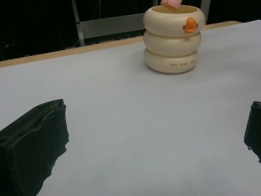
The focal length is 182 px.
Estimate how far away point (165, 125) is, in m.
0.224
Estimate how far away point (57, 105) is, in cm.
7.9
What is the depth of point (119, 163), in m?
0.183
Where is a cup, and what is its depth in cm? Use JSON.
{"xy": [174, 39], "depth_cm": 28.7}
